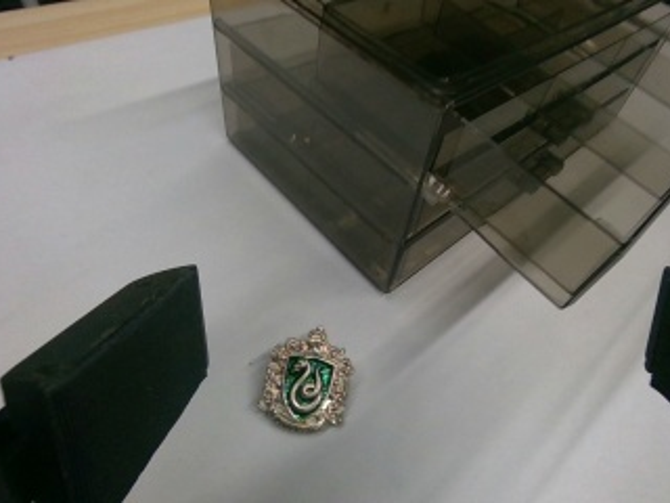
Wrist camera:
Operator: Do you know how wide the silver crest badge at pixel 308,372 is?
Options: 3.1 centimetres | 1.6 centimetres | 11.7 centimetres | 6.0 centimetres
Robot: 3.1 centimetres
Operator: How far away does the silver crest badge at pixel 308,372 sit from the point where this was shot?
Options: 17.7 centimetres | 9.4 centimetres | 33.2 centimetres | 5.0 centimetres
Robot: 17.7 centimetres
